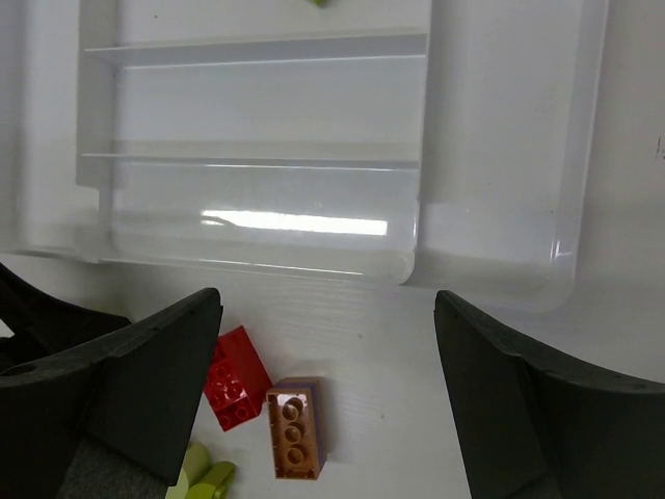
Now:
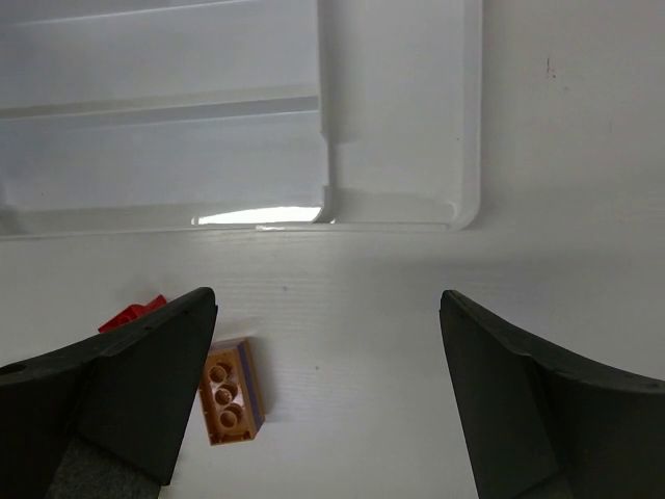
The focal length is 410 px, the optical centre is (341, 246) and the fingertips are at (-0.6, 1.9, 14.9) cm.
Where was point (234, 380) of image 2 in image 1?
[304, 419]
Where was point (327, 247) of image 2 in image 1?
[407, 303]
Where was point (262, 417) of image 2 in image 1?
[324, 455]
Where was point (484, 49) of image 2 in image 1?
[593, 123]
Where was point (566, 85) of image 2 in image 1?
out of view
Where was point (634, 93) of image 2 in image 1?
out of view
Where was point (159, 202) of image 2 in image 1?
[250, 240]
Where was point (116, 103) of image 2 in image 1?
[223, 145]
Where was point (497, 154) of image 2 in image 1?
[595, 232]
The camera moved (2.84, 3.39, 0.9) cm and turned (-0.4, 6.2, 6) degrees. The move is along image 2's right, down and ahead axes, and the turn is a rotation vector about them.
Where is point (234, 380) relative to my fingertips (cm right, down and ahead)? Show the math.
Match in image 1: (304, 419)
Lens distortion: small
Corrected for the turn = (304, 419) rotated by (0.4, -6.2, -6) degrees = (277, 423)
Parallax in x = 277 - 234 = 43 px
Pixels from centre = 277 - 341 = -64 px
Depth = (focal length * move right - pixels from centre * move ahead) / parallax = (410 * 2.84 - (-64) * 0.9) / 43 = (1164.4 - (-57.6)) / 43 = 1222 / 43 = 28.4 cm
Right of the camera = (x - centre x) * depth / focal length = (234 - 341) * 28.4 / 410 = -7.4 cm
Down from the camera = (y - centre y) * depth / focal length = (380 - 246) * 28.4 / 410 = 9.3 cm
From the fingertips = (right, down, depth) - fingertips = (-7.4, 9.3, 28.4) - (-0.6, 1.9, 14.9) = (-6.8, 7.4, 13.5) cm
Between the fingers? no
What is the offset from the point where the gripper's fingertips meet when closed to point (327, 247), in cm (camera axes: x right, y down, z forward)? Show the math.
Match in image 1: (407, 303)
Lens distortion: small
Corrected for the turn = (407, 303) rotated by (0.4, -6.2, -6) degrees = (367, 295)
Parallax in y = 295 - 247 = 48 px
Pixels from centre = 295 - 246 = 49 px
Depth = (focal length * move down - pixels from centre * move ahead) / parallax = (410 * 3.39 - 49 * 0.9) / 48 = (1389.9 - 44.1) / 48 = 1345.8 / 48 = 28.0 cm
Right of the camera = (x - centre x) * depth / focal length = (327 - 341) * 28.0 / 410 = -1.0 cm
Down from the camera = (y - centre y) * depth / focal length = (247 - 246) * 28.0 / 410 = 0.1 cm
From the fingertips = (right, down, depth) - fingertips = (-1.0, 0.1, 28.0) - (-0.6, 1.9, 14.9) = (-0.4, -1.8, 13.1) cm
Between the fingers? no
